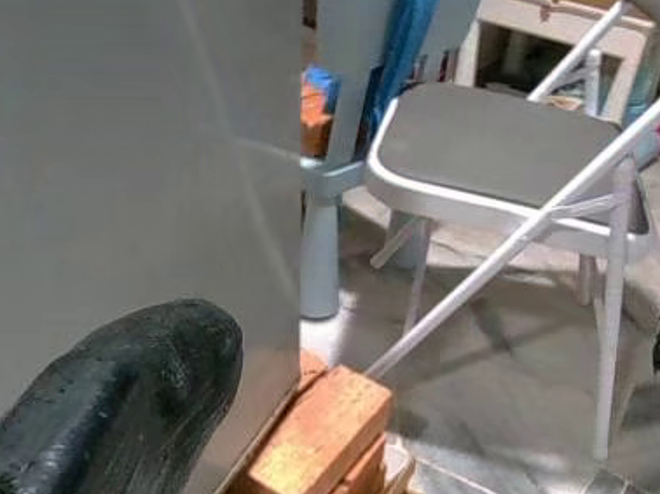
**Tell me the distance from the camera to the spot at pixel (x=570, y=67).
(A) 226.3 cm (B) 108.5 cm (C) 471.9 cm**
B

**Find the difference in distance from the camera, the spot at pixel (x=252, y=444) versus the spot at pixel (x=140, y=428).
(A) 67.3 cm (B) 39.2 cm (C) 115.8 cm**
A

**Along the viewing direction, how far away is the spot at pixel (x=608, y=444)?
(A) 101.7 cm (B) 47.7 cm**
A

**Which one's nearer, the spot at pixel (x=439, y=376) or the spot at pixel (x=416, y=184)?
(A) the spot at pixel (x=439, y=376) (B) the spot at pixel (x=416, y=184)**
B

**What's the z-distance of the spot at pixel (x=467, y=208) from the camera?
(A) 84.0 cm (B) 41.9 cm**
A

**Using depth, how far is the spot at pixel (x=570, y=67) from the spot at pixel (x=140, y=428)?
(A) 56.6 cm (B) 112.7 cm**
B

